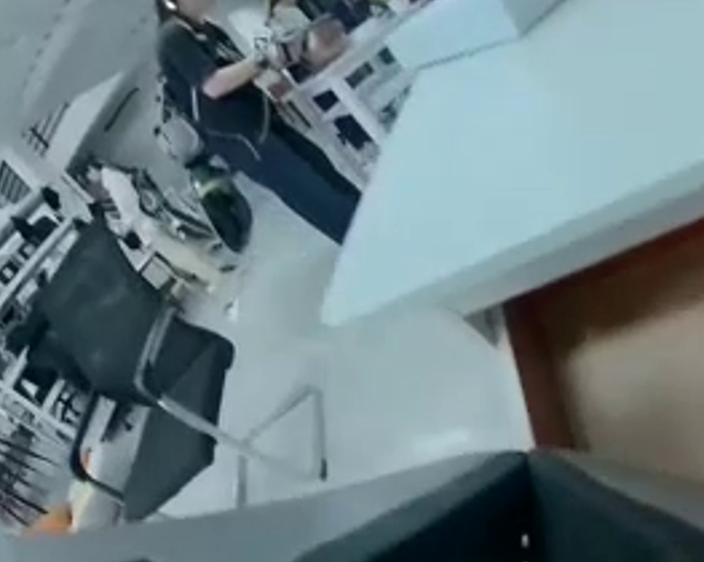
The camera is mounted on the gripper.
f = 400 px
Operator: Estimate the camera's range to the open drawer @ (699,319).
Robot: 0.268 meters
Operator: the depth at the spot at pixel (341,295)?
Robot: 0.252 meters
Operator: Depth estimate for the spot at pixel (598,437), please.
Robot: 0.312 meters
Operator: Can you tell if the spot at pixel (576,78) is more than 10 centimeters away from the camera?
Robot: yep
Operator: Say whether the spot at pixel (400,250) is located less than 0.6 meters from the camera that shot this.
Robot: yep
